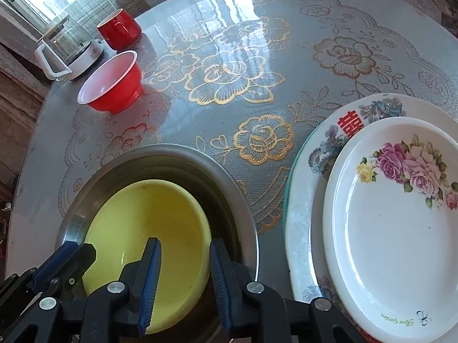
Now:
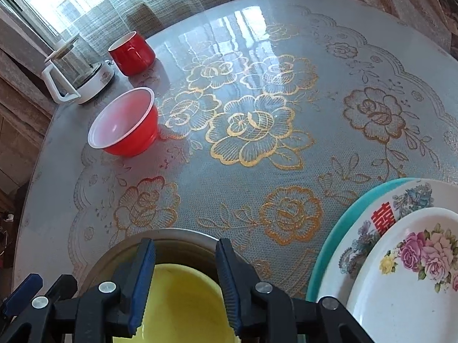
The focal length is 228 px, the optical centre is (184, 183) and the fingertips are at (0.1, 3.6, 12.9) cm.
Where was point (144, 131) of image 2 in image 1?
[128, 86]
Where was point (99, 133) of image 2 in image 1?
[88, 93]
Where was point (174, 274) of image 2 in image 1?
[151, 189]
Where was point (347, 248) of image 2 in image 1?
[315, 148]
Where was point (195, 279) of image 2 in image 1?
[170, 192]
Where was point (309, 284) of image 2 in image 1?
[284, 195]
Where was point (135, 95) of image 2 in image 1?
[120, 57]
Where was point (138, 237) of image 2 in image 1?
[117, 160]
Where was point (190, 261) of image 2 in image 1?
[165, 176]
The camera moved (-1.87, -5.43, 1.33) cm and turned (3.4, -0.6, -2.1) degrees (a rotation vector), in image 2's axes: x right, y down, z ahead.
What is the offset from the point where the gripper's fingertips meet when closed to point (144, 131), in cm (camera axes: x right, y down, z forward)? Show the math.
Same point in image 1: (128, 86)
Lens distortion: too large to triangulate
Depth ≈ 28.1 cm
Right of the camera ≈ -5.1 cm
Down from the camera ≈ -6.6 cm
From the fingertips = (right, down, depth) − fingertips = (-5.1, -6.6, 28.1) − (0.1, 3.6, 12.9) = (-5.2, -10.2, 15.2) cm
If I closed now, would that point be between the fingertips? no
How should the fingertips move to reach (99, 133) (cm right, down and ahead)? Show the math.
Same point in image 1: (88, 93)
Lens distortion: too large to triangulate
Depth ≈ 32.3 cm
Right of the camera ≈ -12.9 cm
Down from the camera ≈ -7.7 cm
From the fingertips = (right, down, depth) − fingertips = (-12.9, -7.7, 32.3) − (0.1, 3.6, 12.9) = (-13.0, -11.3, 19.4) cm
If I closed now, would that point be between the fingertips? no
